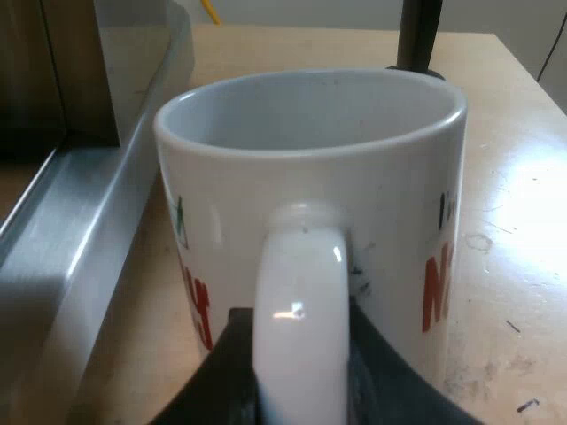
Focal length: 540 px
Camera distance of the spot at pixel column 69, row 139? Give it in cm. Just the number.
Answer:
20.9
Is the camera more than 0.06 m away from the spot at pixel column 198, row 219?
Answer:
yes
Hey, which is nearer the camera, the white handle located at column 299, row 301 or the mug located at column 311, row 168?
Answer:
white handle
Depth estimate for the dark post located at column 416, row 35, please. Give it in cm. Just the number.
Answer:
37.2
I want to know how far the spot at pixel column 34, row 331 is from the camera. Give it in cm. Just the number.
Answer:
14.1
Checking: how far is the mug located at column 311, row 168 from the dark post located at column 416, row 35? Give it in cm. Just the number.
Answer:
29.2
